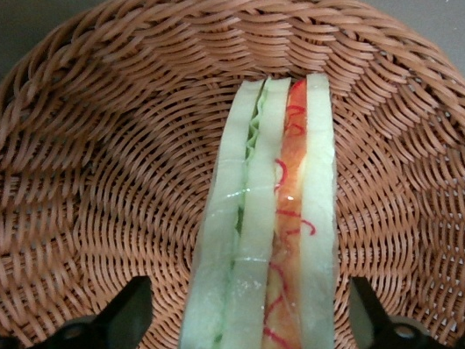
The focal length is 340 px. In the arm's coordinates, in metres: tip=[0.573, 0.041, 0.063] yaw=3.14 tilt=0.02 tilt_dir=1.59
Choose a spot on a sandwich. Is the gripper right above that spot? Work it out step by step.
Sandwich: pixel (268, 247)
Spot straight below the gripper: (259, 240)
Gap right in the image ≈ 0.008 m
Gap up in the image ≈ 0.033 m, ignoring height (the point only appears below the landing spot because of the viewpoint)
Image right, in the arm's axes = (cos(yaw), sin(yaw)) = (cos(3.14), sin(3.14)) = (-1.000, 0.002)
Image up, in the arm's axes = (-sin(yaw), cos(yaw)) = (-0.002, -1.000)
Move = gap right · image right + gap up · image up = 0.008 · (-1.000, 0.002) + 0.033 · (-0.002, -1.000) = (-0.008, -0.033) m
New position = tip + move = (0.573, 0.041) + (-0.008, -0.033) = (0.565, 0.008) m
Distance to move = √((-0.008)² + (-0.033)²) = 0.034 m
Lined up (within 0.02 m)? 0.034 ≥ 0.02, so no
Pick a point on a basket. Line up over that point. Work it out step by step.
Basket: pixel (101, 177)
Spot straight below the gripper: (259, 240)
Gap right in the image ≈ -0.094 m
Gap up in the image ≈ 0.043 m
Image right, in the arm's axes = (cos(yaw), sin(yaw)) = (cos(3.14), sin(3.14)) = (-1.000, 0.002)
Image up, in the arm's axes = (-sin(yaw), cos(yaw)) = (-0.002, -1.000)
Move = gap right · image right + gap up · image up = -0.094 · (-1.000, 0.002) + 0.043 · (-0.002, -1.000) = (0.094, -0.043) m
New position = tip + move = (0.573, 0.041) + (0.094, -0.043) = (0.667, -0.002) m
Distance to move = √(0.094² + (-0.043)²) = 0.103 m
Lined up already (within 0.02 m)? 0.103 ≥ 0.02, so no
